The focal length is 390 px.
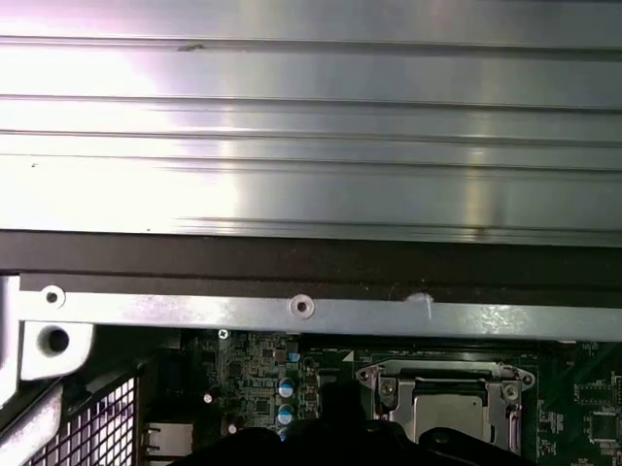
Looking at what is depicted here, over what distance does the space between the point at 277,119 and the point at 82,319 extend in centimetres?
20.2

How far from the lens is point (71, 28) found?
25.2cm

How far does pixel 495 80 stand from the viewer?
24.7 cm

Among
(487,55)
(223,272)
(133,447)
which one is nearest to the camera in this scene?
(223,272)

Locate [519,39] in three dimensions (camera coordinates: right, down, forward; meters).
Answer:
(0.135, -0.128, 0.244)

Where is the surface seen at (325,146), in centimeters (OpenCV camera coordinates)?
(1.0, -6.1, 25.4)

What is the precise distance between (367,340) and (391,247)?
15.8 centimetres

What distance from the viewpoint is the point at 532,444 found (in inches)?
8.64

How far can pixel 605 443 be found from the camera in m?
0.219

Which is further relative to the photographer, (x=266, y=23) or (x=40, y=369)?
(x=266, y=23)

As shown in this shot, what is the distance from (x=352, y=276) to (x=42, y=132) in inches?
10.69

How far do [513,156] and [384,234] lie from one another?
0.098 metres

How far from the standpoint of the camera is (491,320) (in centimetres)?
7.5

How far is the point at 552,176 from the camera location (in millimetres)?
249

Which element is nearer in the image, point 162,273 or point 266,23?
point 162,273

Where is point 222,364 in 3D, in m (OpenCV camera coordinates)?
(-0.051, 0.073, 0.223)

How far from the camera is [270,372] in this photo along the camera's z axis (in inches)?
8.75

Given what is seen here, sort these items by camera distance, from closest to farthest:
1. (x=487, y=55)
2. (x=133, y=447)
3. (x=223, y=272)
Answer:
(x=223, y=272), (x=133, y=447), (x=487, y=55)

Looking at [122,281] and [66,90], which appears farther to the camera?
[66,90]

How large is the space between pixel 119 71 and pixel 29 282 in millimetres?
223

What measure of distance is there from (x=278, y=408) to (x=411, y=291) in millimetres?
174

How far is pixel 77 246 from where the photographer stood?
7.7 centimetres

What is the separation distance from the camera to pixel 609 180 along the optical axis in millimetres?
244
